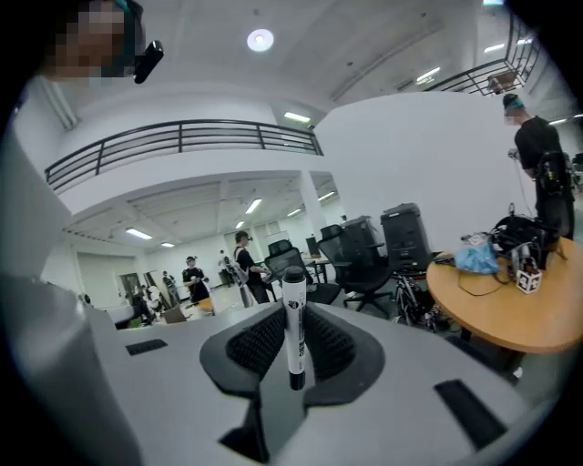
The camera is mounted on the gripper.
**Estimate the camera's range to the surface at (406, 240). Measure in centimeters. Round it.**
I'd estimate 167 cm.

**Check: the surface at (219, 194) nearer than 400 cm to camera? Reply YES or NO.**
YES.

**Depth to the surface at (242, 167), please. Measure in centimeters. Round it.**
I'd say 214 cm.

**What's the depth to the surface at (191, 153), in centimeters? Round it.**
Roughly 171 cm from the viewpoint.

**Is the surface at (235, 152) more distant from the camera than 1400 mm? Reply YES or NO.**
YES.

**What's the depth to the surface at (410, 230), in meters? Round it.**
Close to 1.61 m.

